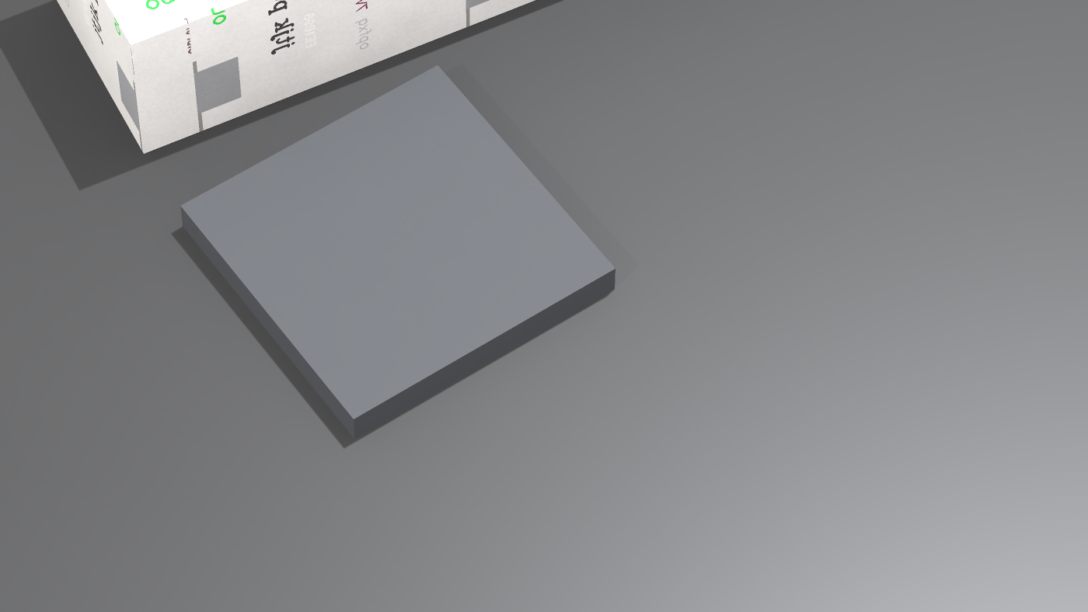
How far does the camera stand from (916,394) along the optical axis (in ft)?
2.83

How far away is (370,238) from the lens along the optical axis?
2.867 feet

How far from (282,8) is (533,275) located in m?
0.08

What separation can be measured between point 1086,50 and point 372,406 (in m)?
0.18

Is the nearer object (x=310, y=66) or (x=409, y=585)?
(x=409, y=585)

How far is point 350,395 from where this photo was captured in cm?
85.1

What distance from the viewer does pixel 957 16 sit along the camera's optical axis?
3.011 feet

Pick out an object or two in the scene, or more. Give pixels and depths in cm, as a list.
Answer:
- tile (397,250): 87.2 cm

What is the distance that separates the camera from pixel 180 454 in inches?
33.53

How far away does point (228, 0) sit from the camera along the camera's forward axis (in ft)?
2.85

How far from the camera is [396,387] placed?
2.797 feet

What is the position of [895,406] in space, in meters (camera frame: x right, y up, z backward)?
(0.072, -0.021, -0.860)

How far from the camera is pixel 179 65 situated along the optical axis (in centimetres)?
87.7

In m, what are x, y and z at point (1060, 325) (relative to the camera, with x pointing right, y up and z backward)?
(0.107, -0.004, -0.871)

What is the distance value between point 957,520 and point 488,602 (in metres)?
0.10

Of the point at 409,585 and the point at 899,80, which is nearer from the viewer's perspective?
the point at 409,585
